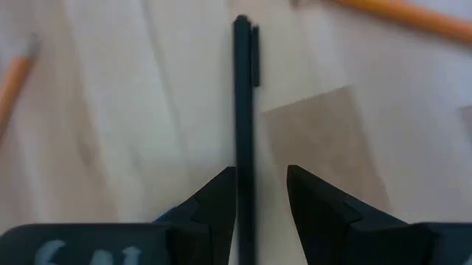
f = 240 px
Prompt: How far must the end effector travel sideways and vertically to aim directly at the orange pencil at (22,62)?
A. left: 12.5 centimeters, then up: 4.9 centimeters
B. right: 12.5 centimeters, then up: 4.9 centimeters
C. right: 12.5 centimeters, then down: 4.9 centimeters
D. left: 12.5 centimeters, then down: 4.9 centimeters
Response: A. left: 12.5 centimeters, then up: 4.9 centimeters

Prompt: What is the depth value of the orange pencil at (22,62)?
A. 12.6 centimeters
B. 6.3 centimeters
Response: A. 12.6 centimeters

